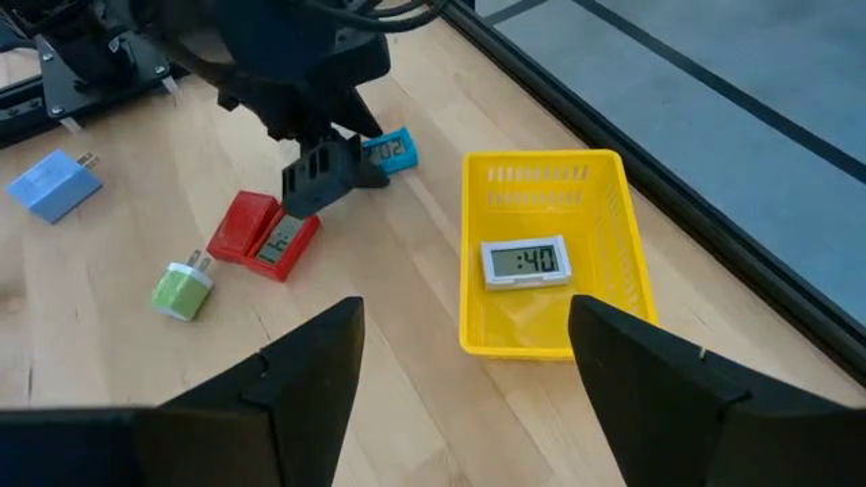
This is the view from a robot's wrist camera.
Can you tell which is nearer the fingertips, the pale blue block located at (58, 183) or the digital display located at (533, 259)?
[A] the pale blue block
[B] the digital display

[B]

Distance of the small green charger cube from the gripper fingertips?
[A] 44.1 cm
[B] 67.5 cm
[C] 28.8 cm

[C]

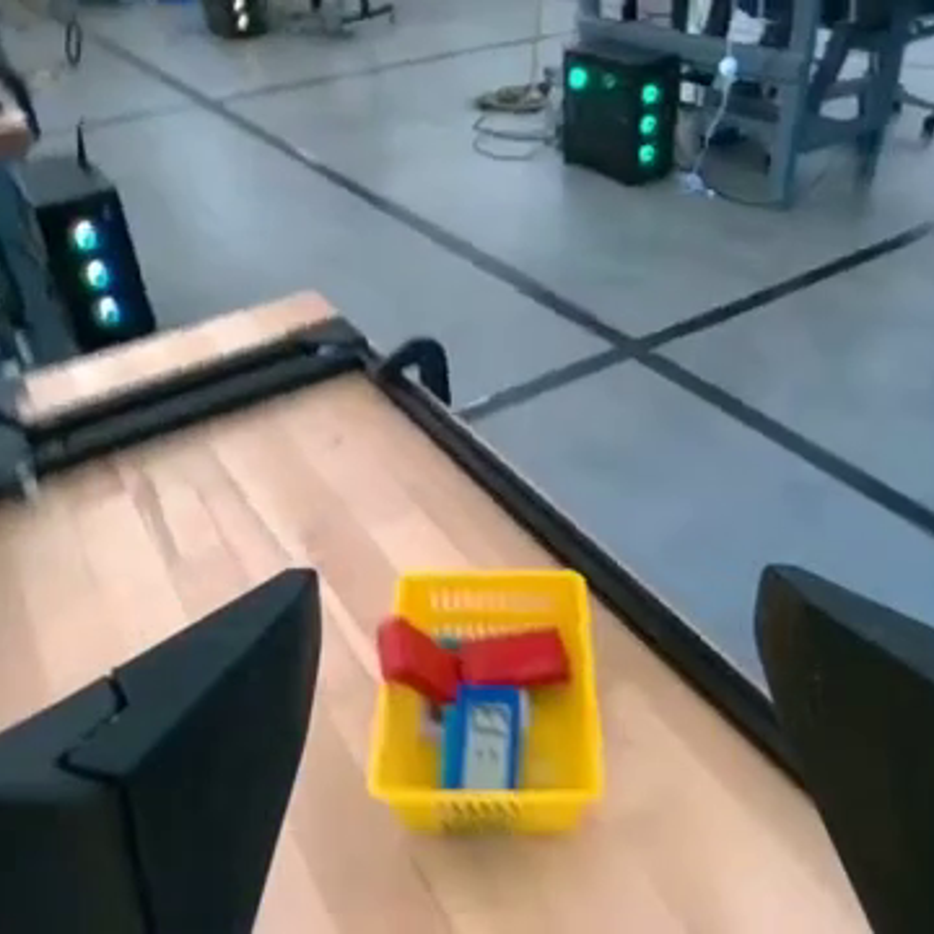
Distance of the yellow bin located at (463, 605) from the gripper fingertips?
[A] 42.2 cm
[B] 9.4 cm
[C] 4.4 cm
[D] 19.9 cm

[A]

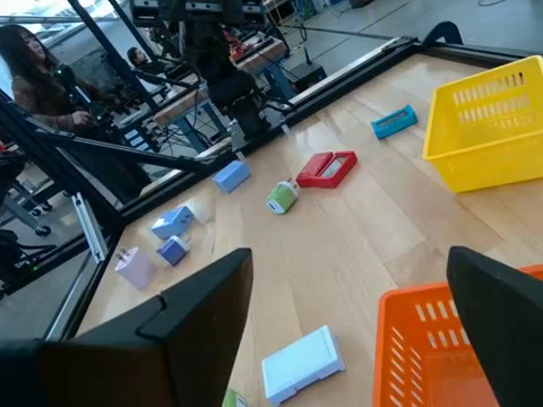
Distance of the digital display located at (335, 165) from the gripper fingertips?
[A] 72.9 cm
[B] 40.4 cm

[B]

